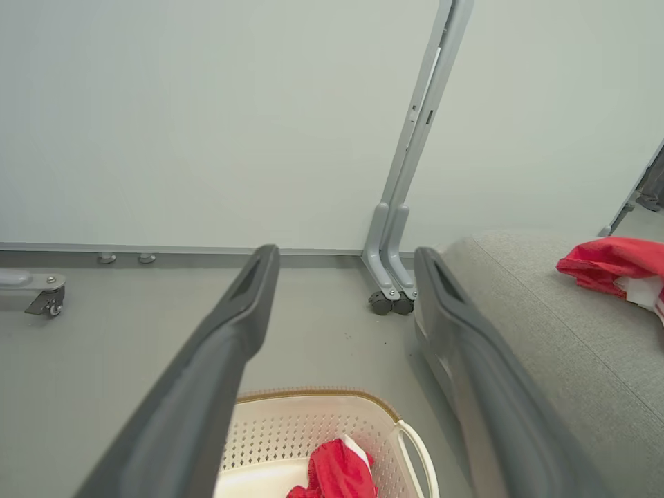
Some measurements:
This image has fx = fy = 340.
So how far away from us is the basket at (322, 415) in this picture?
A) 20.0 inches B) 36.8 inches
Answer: A
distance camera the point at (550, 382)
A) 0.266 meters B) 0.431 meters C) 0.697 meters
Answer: B
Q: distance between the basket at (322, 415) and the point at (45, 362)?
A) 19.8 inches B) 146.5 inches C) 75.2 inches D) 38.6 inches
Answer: A
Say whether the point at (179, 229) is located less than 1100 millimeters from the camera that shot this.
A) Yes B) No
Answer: A
